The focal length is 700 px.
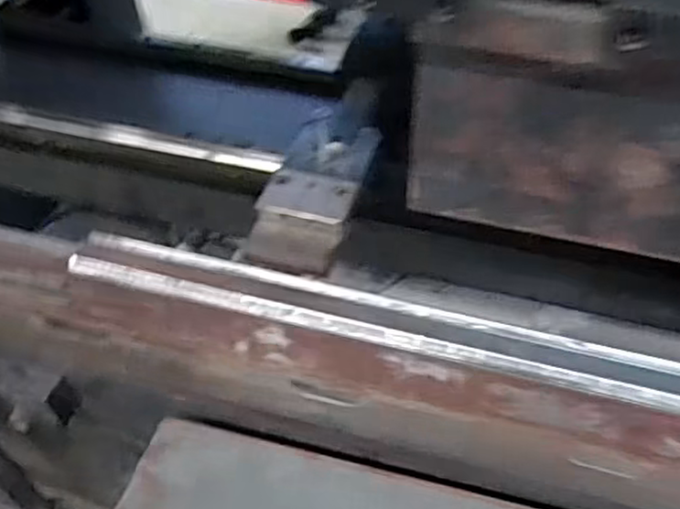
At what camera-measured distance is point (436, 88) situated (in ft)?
1.062

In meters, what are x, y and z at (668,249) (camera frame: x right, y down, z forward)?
(0.162, -0.002, 0.342)

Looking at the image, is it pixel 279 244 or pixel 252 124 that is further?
pixel 252 124

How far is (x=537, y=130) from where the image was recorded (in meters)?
0.321

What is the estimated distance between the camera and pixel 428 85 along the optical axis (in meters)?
0.323

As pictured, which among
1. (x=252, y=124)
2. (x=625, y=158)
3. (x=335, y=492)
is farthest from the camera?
(x=252, y=124)

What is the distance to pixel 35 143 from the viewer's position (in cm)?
73.8

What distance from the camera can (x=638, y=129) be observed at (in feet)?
0.987

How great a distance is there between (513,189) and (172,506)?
0.349 meters

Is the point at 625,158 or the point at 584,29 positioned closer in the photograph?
the point at 584,29

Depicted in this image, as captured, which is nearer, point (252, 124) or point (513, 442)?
point (513, 442)

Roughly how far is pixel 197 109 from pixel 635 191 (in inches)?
26.75

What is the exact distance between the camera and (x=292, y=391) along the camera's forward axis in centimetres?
52.0

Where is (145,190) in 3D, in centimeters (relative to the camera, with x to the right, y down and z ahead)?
(-21.2, -6.8, 78.6)

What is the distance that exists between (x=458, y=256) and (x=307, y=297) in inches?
11.45

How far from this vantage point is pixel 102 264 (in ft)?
1.603

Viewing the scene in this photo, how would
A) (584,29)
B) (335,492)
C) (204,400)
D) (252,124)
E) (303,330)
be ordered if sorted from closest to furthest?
1. (584,29)
2. (303,330)
3. (335,492)
4. (204,400)
5. (252,124)

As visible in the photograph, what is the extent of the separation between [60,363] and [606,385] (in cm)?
45.7

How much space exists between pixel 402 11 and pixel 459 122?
73 mm

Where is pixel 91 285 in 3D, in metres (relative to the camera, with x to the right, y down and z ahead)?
(-0.174, 0.022, 0.499)

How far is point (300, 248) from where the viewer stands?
48.2cm

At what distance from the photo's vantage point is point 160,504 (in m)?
0.517

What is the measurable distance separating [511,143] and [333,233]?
0.559ft
